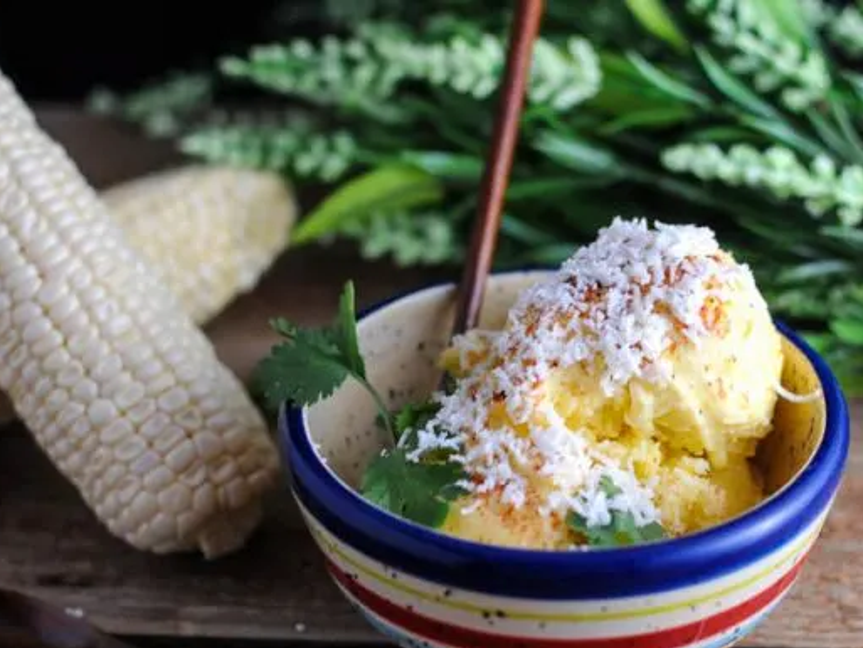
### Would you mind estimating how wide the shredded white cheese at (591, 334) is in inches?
about 2.3 in

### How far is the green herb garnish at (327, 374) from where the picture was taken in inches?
about 21.7 in

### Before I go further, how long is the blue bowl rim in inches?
about 4.6 in

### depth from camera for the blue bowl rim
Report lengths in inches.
about 18.9 in

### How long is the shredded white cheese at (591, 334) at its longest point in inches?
about 3.3 in

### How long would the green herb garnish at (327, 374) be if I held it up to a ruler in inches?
about 2.5 in

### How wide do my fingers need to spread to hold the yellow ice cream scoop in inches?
about 3.7 in

